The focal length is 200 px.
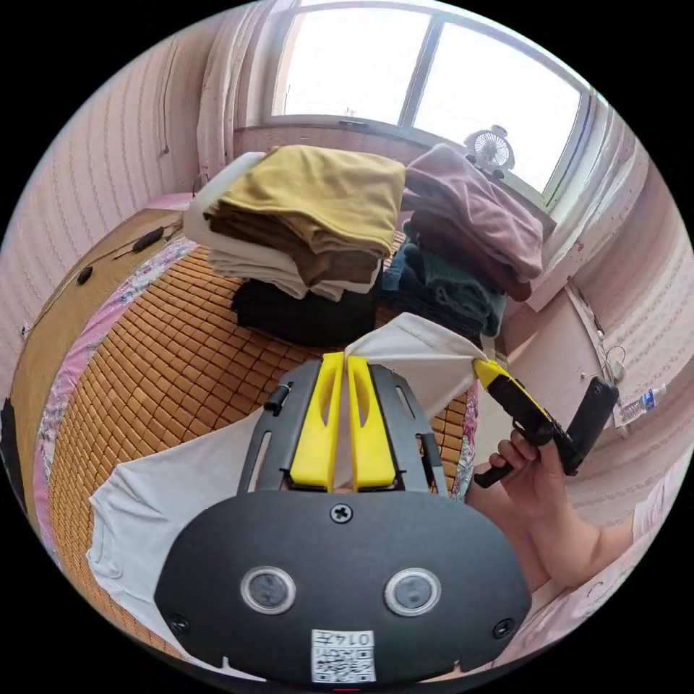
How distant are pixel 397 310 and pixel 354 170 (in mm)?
271

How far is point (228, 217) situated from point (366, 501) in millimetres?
252

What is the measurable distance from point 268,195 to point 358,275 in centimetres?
12.2

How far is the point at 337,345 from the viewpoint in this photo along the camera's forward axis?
34.0 centimetres

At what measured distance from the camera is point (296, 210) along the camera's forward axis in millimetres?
151

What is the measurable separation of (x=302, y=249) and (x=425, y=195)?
220 millimetres

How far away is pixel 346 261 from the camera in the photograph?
0.632ft

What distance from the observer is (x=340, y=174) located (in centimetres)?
16.0

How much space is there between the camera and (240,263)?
0.21 metres

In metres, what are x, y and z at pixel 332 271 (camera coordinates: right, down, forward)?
(-0.017, -0.084, 0.198)

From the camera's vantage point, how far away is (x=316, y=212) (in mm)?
157

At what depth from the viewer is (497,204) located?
9.36 inches

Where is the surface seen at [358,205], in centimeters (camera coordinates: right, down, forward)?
(0.8, -14.2, 16.5)

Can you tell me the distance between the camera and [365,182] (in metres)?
0.17

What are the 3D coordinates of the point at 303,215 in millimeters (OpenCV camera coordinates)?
(-41, -123, 154)

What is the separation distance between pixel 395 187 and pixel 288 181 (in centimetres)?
11.6

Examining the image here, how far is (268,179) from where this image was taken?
0.15 meters
